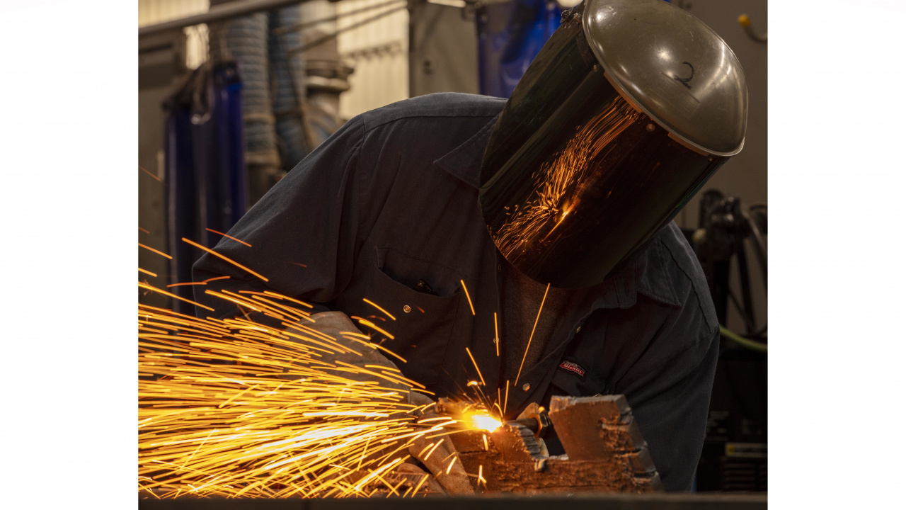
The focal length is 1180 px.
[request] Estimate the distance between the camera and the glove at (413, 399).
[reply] 1.32 metres
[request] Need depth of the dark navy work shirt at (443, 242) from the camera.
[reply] 1.45 metres
